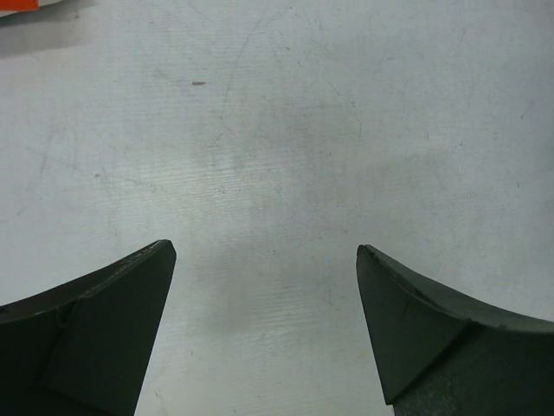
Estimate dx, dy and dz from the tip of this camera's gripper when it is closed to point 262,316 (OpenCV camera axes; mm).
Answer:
(-7, 79, 164)

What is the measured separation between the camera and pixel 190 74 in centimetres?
31.2

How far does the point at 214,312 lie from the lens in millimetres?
310

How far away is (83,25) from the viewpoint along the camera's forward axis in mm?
305

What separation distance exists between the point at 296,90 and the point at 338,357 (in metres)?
0.254

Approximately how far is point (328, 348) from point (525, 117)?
30.3 centimetres

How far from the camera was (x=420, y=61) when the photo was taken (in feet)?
1.087

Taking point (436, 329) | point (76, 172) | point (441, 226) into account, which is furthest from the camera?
point (441, 226)

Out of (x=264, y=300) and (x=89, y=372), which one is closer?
(x=89, y=372)

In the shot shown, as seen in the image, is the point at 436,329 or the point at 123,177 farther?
the point at 123,177

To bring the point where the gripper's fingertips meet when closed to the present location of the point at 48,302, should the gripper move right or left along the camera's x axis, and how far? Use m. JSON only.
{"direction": "left", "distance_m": 0.050}

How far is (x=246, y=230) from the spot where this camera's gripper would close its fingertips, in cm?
16.6

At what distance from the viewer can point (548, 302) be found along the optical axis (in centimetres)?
33.8

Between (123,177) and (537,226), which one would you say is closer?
(123,177)

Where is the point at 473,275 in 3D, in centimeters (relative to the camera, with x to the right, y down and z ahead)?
(19.6, 6.2, 33.2)

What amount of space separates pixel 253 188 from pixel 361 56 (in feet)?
0.541

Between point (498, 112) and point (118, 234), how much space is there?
1.264 feet

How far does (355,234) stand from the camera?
323 millimetres

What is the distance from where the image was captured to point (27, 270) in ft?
0.973

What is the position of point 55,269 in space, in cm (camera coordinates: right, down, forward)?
(-19.5, 5.1, 29.9)

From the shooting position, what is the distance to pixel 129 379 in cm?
10.7

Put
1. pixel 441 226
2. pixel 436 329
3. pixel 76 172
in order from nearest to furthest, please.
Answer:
pixel 436 329 → pixel 76 172 → pixel 441 226

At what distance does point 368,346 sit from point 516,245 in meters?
0.180

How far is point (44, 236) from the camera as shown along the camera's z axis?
299 mm

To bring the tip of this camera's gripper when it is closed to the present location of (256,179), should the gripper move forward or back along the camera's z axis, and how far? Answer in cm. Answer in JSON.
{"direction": "forward", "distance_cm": 16.6}

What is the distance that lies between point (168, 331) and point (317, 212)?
17.4cm

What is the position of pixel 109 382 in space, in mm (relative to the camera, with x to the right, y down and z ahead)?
(-47, 48, 95)
